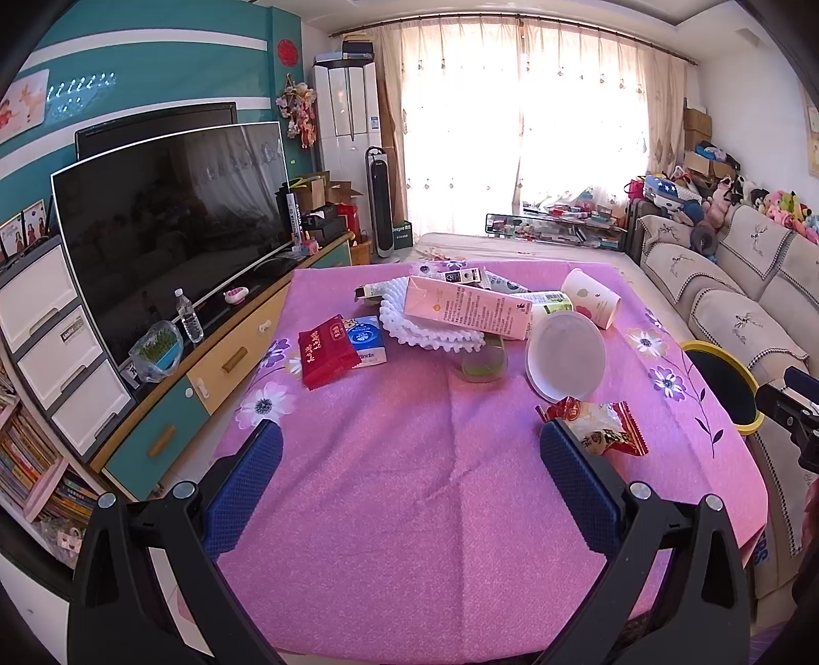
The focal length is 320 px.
Q: The pink carton at (x=459, y=306): which way does the small red wrapper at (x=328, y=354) have to move to get there, right or left?
A: right
Q: For a robot that picked up the paper cup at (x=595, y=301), which way would it carry it to reach the pink carton at (x=459, y=306), left or right in the frame?
A: left
Q: Is the pink carton at (x=459, y=306) less than 4 in wide?
A: Yes.
